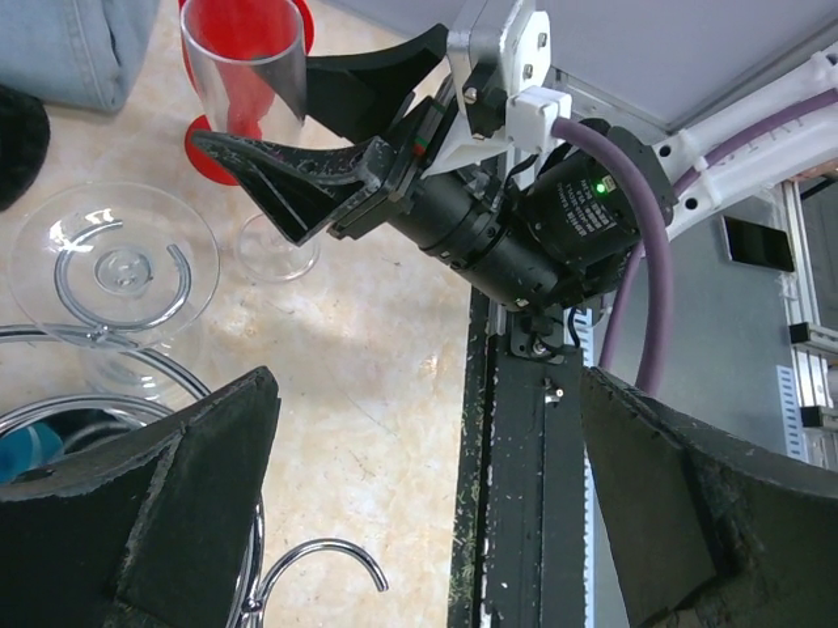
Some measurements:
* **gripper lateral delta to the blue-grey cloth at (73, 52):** Left 276 mm
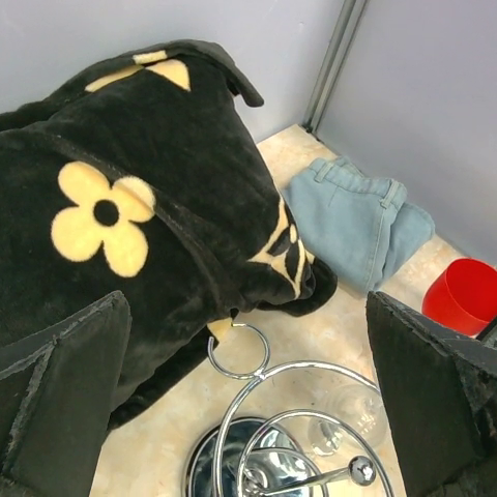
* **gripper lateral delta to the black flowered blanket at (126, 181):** Left 110 mm
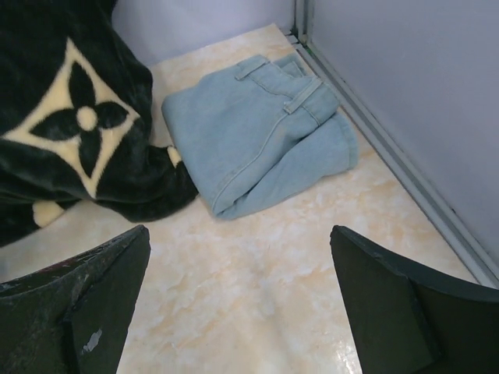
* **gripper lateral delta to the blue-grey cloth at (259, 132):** Right 17 mm
